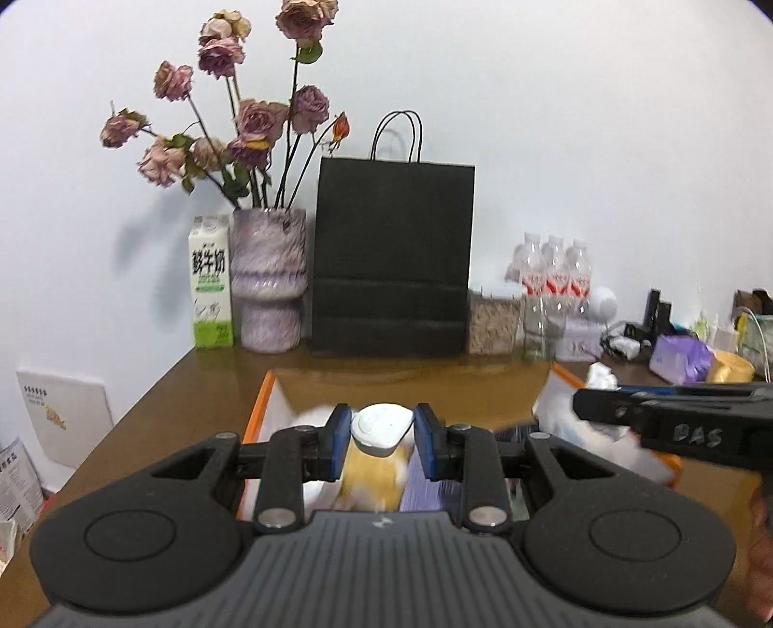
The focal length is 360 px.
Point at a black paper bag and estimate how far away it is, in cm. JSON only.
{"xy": [394, 256], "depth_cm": 56.4}
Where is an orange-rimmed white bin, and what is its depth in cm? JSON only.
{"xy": [259, 406], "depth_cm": 28.2}
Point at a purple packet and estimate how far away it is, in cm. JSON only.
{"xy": [679, 358], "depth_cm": 48.4}
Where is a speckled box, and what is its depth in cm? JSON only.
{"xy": [495, 321], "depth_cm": 60.9}
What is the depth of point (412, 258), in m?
0.56
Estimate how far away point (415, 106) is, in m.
0.59
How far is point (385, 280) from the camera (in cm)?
57.3
